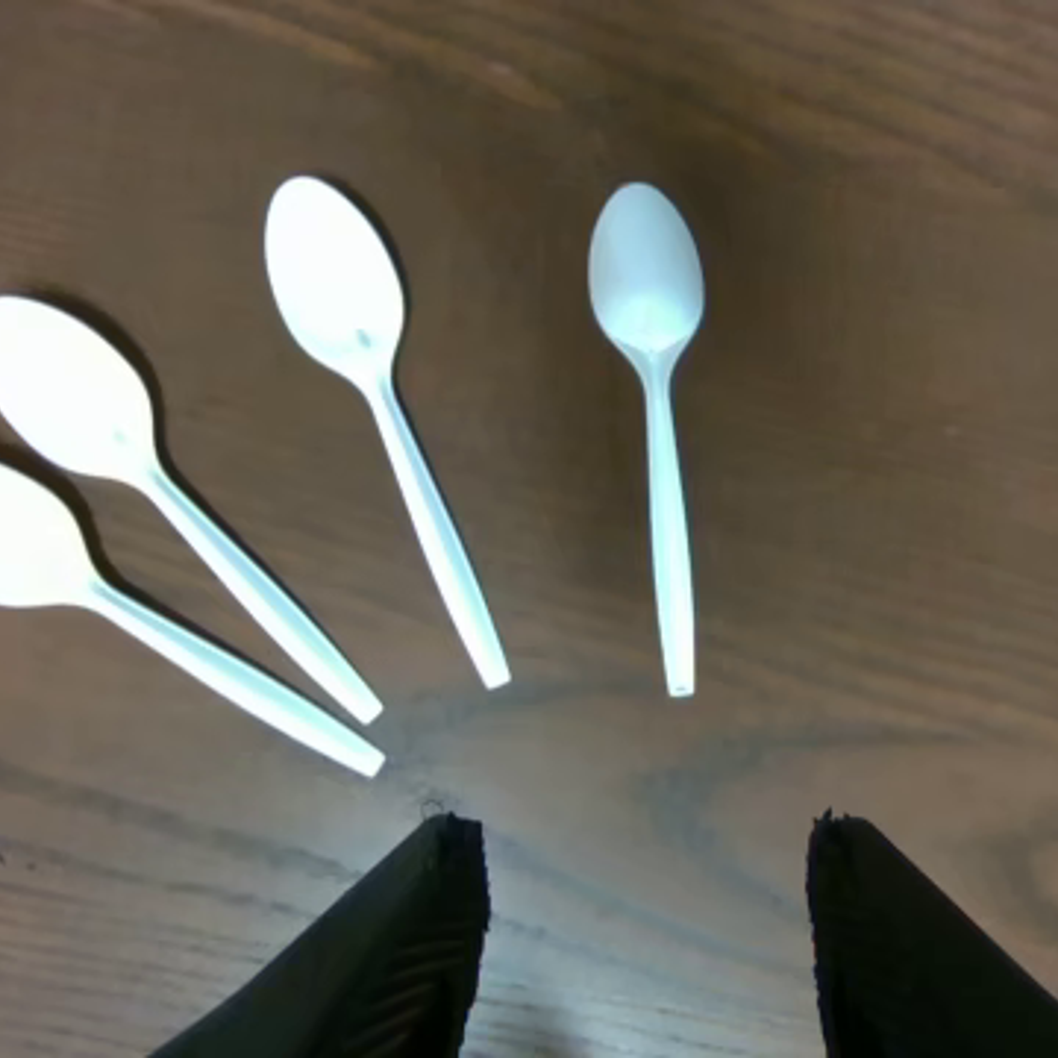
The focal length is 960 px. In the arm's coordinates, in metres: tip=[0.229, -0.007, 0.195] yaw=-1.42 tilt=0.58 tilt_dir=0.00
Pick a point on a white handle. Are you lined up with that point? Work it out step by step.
White handle: pixel (227, 674)
Spot straight below the gripper: (570, 713)
Error right in the picture ≈ -0.106 m
Error up in the picture ≈ 0.011 m
Picture right, in the arm's axes = (cos(yaw), sin(yaw)) = (cos(-1.42), sin(-1.42)) = (0.150, -0.989)
Picture up, in the arm's axes = (-sin(yaw), cos(yaw)) = (0.989, 0.150)
Move = error right · picture right + error up · picture up = -0.106 · (0.150, -0.989) + 0.011 · (0.989, 0.150) = (-0.005, 0.106) m
Goal = tip + move = (0.229, -0.007) + (-0.005, 0.106) = (0.224, 0.099) m
Distance to move = √((-0.005)² + 0.106²) = 0.106 m
Lined up (within 0.02 m)? 0.106 ≥ 0.02, so no
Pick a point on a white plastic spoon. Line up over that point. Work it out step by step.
White plastic spoon: pixel (63, 383)
Spot straight below the gripper: (570, 713)
Error right in the picture ≈ -0.158 m
Error up in the picture ≈ 0.100 m
Picture right, in the arm's axes = (cos(yaw), sin(yaw)) = (cos(-1.42), sin(-1.42)) = (0.150, -0.989)
Picture up, in the arm's axes = (-sin(yaw), cos(yaw)) = (0.989, 0.150)
Move = error right · picture right + error up · picture up = -0.158 · (0.150, -0.989) + 0.100 · (0.989, 0.150) = (0.075, 0.171) m
Goal = tip + move = (0.229, -0.007) + (0.075, 0.171) = (0.304, 0.164) m
Distance to move = √(0.075² + 0.171²) = 0.187 m
Lined up before the move (within 0.02 m)? 0.187 ≥ 0.02, so no
